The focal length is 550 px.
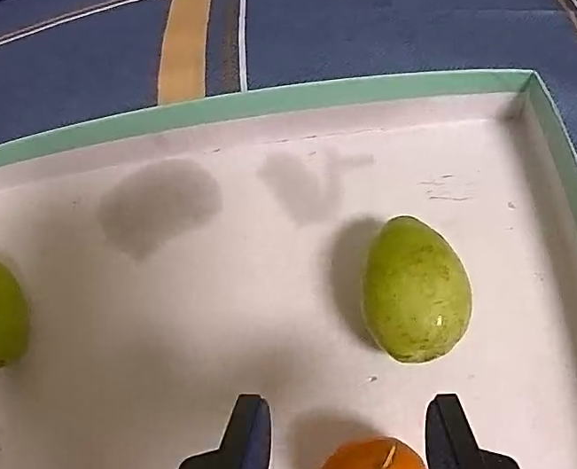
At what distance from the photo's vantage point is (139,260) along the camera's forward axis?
0.23m

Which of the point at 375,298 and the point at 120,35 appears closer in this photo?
the point at 375,298

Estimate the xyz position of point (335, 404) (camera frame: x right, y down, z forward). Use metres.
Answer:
(0.017, 0.062, 0.191)

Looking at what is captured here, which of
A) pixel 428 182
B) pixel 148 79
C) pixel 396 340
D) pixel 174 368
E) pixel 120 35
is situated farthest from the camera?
pixel 120 35

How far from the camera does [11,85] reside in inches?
12.39

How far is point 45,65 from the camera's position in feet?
1.04

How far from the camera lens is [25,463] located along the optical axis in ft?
0.65

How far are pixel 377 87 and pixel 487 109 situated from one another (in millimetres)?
55

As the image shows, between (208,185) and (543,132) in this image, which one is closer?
(543,132)

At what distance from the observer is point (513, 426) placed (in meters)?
0.18

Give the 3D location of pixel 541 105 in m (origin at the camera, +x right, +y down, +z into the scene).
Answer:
(0.109, -0.058, 0.214)

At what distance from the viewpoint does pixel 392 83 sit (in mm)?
228

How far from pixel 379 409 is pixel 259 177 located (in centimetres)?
11.6

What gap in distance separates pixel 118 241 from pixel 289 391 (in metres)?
0.11

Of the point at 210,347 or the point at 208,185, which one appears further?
the point at 208,185

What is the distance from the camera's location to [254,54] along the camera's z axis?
280mm

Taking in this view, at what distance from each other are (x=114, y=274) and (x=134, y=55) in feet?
0.46

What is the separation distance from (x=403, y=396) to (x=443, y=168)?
10.3cm

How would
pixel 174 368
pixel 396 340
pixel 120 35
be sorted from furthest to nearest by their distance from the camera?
pixel 120 35
pixel 174 368
pixel 396 340

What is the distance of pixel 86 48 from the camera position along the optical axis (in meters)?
0.32

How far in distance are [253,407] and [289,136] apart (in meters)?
0.17

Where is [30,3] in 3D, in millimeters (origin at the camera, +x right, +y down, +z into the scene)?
(-208, -185, 371)

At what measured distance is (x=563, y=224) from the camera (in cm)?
20.3
